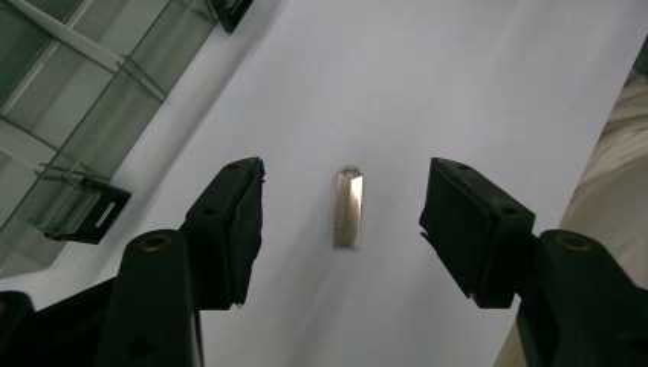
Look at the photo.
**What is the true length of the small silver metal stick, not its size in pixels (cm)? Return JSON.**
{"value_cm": 3.8}

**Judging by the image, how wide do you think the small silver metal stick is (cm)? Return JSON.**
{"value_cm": 1.3}

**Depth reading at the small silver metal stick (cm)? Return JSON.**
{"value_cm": 15.8}

